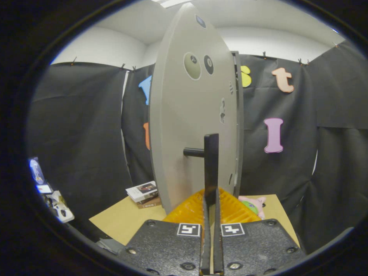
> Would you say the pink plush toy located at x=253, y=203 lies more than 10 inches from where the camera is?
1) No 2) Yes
2
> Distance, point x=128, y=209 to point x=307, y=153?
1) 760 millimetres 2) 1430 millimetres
2
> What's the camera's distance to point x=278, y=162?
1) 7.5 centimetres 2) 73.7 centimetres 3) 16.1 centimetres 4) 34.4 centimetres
2
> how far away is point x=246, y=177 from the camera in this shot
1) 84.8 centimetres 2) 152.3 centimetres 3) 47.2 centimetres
1
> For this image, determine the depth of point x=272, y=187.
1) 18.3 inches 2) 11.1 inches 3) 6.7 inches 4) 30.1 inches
4
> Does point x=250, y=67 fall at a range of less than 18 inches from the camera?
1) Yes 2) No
2
